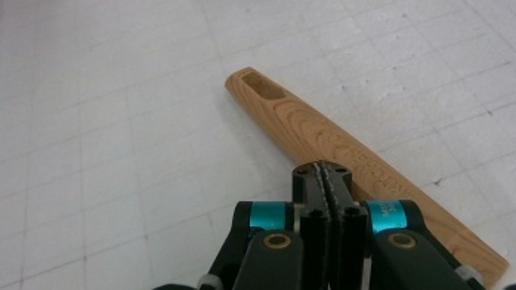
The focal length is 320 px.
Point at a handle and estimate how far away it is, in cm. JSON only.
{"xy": [305, 126], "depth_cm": 11.0}
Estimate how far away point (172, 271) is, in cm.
11.3
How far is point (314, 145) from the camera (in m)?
0.106
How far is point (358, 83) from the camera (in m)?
0.144
